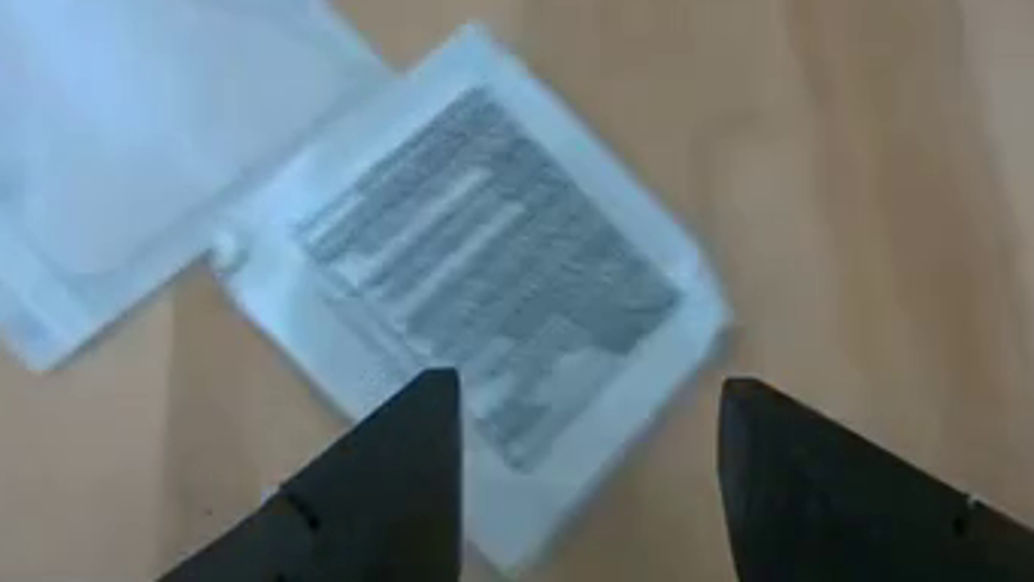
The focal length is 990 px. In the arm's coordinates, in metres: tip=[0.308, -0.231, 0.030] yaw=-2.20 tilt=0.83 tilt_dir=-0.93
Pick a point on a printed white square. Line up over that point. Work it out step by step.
Printed white square: pixel (489, 283)
Spot straight below the gripper: (556, 445)
Gap right in the image ~ -0.010 m
Gap up in the image ~ 0.020 m
Image right, in the arm's axes = (cos(yaw), sin(yaw)) = (cos(-2.20), sin(-2.20)) = (-0.589, -0.808)
Image up, in the arm's axes = (-sin(yaw), cos(yaw)) = (0.808, -0.589)
Move = gap right * image right + gap up * image up = -0.010 * (-0.589, -0.808) + 0.020 * (0.808, -0.589) = (0.022, -0.004) m
Target = tip + move = (0.308, -0.231) + (0.022, -0.004) = (0.330, -0.235) m
Distance to move = sqrt(0.022**2 + (-0.004)**2) = 0.022 m
Already lined up (within 0.02 m)? 0.022 >= 0.02, so no
